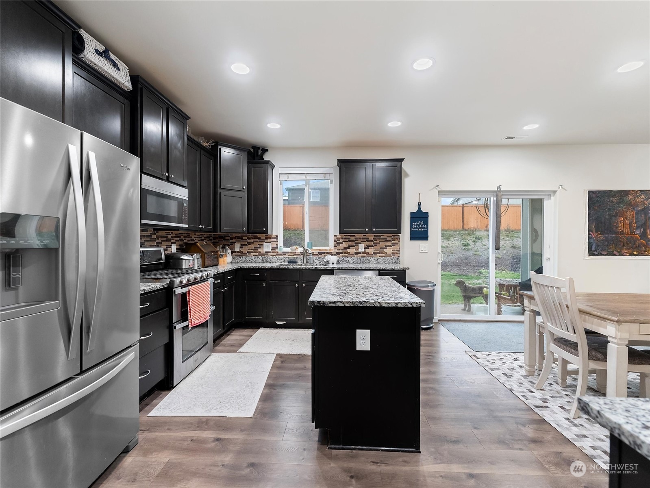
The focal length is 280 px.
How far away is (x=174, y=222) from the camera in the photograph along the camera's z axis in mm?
2859

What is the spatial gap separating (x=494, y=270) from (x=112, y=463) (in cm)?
501

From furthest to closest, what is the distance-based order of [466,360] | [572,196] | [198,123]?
[572,196]
[198,123]
[466,360]

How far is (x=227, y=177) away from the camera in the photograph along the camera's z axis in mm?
4039

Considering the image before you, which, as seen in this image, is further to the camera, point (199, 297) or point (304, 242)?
point (304, 242)

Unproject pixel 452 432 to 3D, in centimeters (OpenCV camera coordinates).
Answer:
(83, 123, 183)

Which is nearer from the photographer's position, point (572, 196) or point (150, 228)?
point (150, 228)

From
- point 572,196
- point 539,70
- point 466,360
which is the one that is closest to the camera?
point 539,70

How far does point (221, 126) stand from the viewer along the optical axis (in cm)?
373

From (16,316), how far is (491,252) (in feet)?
17.1

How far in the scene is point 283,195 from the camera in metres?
4.69

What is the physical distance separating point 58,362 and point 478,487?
2.06 metres

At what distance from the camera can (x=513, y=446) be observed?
5.61 feet

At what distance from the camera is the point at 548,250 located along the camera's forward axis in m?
4.50

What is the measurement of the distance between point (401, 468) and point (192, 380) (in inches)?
73.2

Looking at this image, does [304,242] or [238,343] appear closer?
[238,343]

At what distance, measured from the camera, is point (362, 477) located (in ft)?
4.83

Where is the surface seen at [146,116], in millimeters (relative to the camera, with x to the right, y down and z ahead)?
(-1538, -1100, 2420)

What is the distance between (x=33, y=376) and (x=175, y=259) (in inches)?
84.2

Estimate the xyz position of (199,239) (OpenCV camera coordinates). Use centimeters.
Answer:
(-188, -6, 422)

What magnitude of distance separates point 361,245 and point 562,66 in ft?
9.86

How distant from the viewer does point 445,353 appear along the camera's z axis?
319 centimetres

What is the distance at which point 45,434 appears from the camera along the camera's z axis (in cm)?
115
